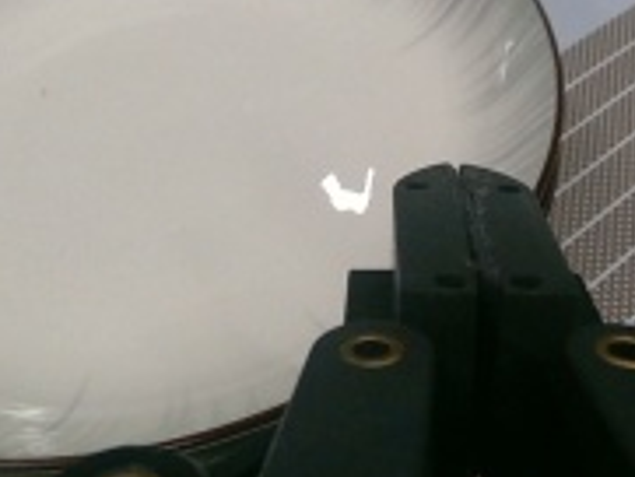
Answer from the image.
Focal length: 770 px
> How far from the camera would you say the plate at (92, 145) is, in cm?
Roughly 21.5 cm from the viewpoint.
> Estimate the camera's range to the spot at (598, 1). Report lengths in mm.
I'd estimate 242 mm.
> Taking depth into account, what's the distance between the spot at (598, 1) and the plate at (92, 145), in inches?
Just about 6.5 in.
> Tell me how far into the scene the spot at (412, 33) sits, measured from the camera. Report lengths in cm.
The spot at (412, 33) sits about 21.3 cm away.
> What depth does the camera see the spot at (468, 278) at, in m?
Roughly 0.081 m.
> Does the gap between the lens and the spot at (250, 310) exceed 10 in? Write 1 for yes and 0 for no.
0
